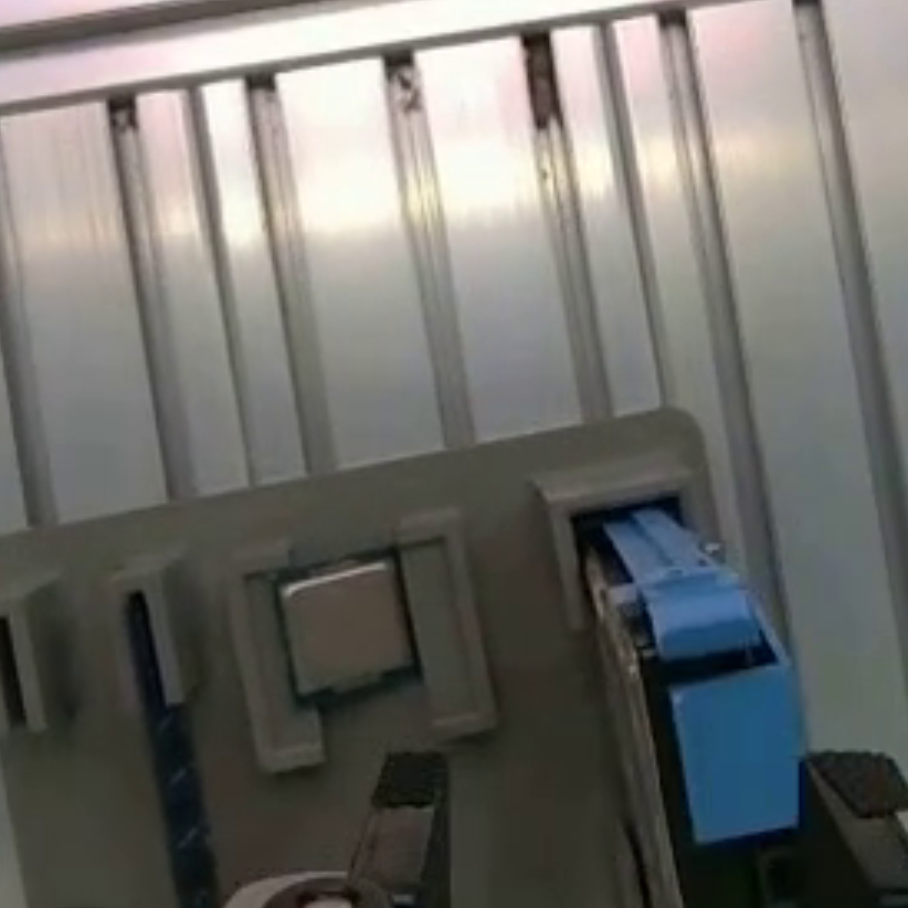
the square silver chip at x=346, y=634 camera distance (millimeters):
355
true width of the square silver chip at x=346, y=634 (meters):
0.03
